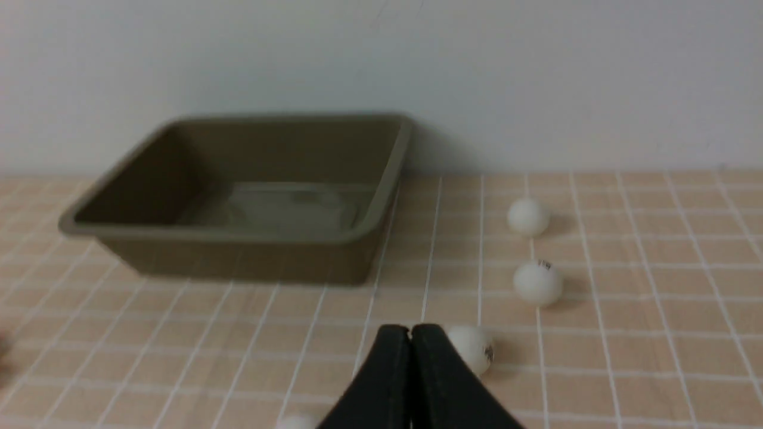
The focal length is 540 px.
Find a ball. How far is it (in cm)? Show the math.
Pixel: (474, 348)
Opposite edges: (461, 325), (489, 367)
Apparent span = √((489 − 461)² + (367 − 325)²) = 50 px
True span ≈ 3.5 cm
Depth = focal length × true span ÷ apparent span = 540 × 3.5 ÷ 50 = 37.8 cm
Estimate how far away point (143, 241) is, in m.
0.48
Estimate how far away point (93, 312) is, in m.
0.52
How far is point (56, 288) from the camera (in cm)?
55.3
